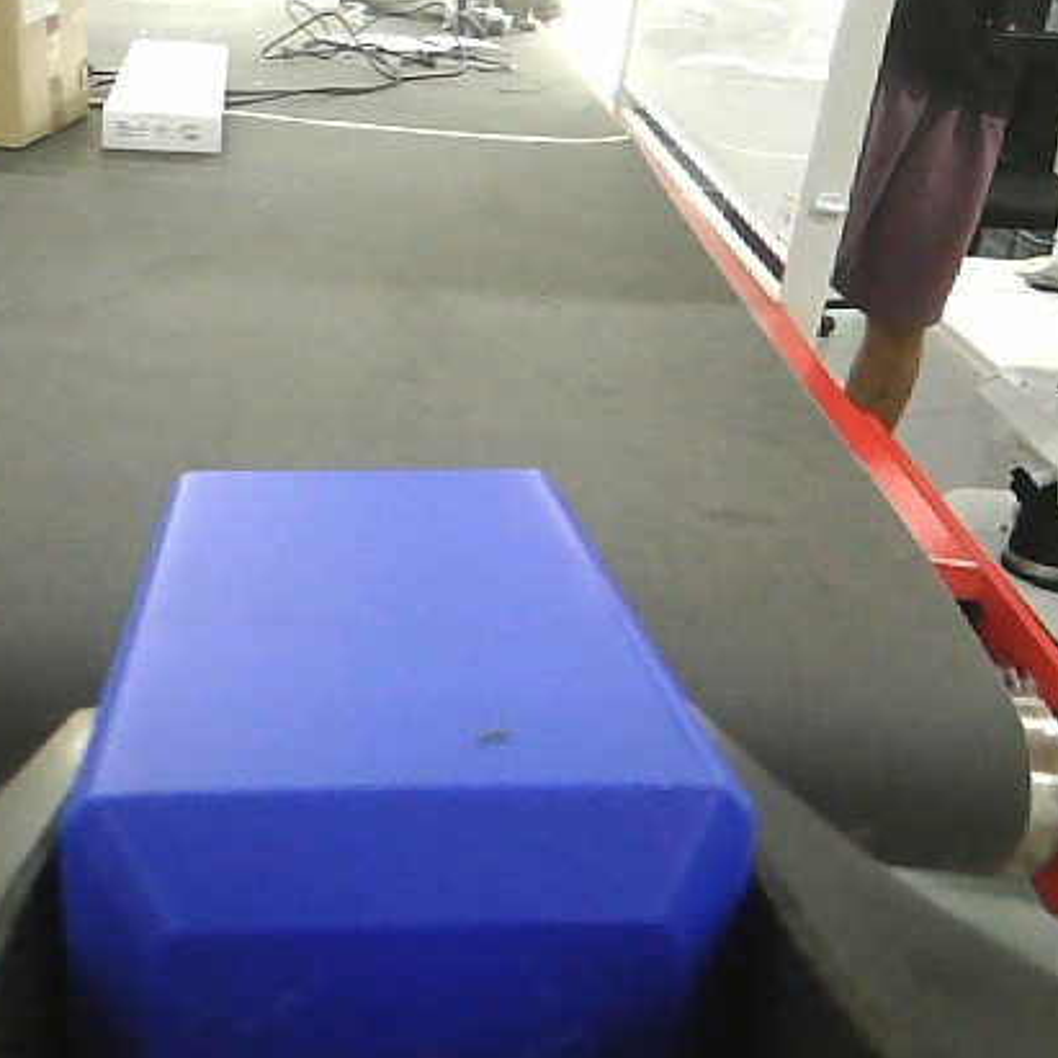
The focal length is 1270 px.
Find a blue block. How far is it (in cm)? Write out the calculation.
Location: (408, 819)
Edges: (69, 808), (744, 796)
Apparent size = √((744 − 69)² + (808 − 796)²) = 675 px
Actual size ≈ 4.5 cm
Distance = focal length × actual size ÷ apparent size = 1270 × 4.5 ÷ 675 = 8.5 cm
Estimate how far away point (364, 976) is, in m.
0.082
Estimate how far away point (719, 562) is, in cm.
68.1
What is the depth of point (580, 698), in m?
0.095
